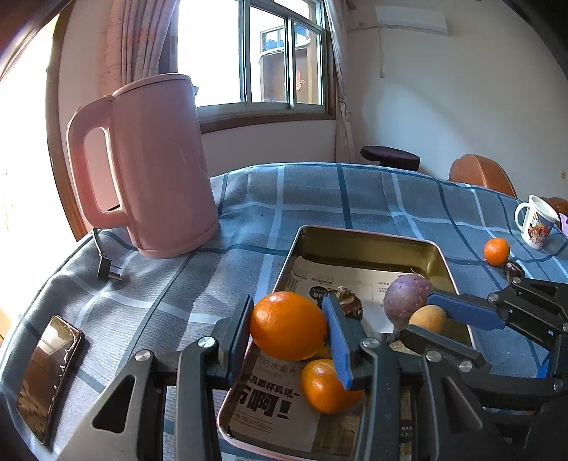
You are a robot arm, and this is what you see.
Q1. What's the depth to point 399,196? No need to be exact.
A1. The camera sees point 399,196 at a depth of 338 mm.

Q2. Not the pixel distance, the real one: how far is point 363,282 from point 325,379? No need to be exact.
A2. Taking depth into account, point 363,282 and point 325,379 are 126 mm apart.

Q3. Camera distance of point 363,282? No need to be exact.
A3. The range from the camera to point 363,282 is 212 mm.

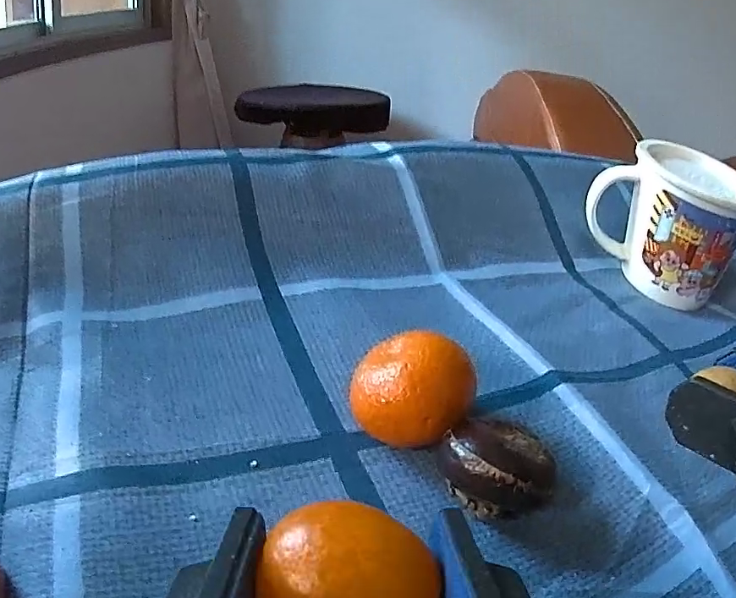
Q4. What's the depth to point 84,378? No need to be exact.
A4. The camera sees point 84,378 at a depth of 201 mm.

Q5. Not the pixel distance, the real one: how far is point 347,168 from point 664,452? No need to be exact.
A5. Taking depth into account, point 347,168 and point 664,452 are 245 mm apart.

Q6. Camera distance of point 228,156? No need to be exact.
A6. The range from the camera to point 228,156 is 315 mm.

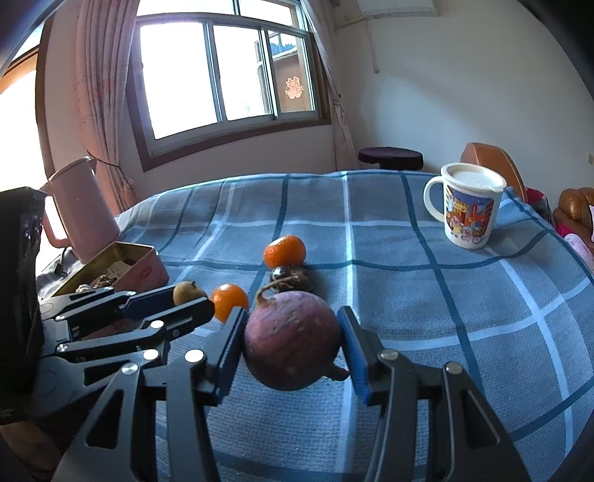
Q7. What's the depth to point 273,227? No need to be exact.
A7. The camera sees point 273,227 at a depth of 345 mm.

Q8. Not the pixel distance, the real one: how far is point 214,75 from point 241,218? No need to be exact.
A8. Taking depth into account, point 214,75 and point 241,218 are 1434 mm apart.

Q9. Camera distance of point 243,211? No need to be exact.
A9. The range from the camera to point 243,211 is 383 mm.

